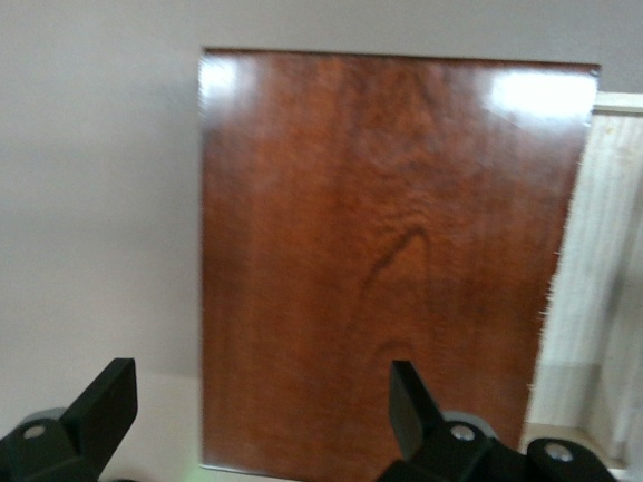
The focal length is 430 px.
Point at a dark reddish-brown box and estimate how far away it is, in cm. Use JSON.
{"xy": [386, 248], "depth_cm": 30.9}
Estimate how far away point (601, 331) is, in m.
0.394
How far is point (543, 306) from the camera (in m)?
0.305
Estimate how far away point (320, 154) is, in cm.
30.0
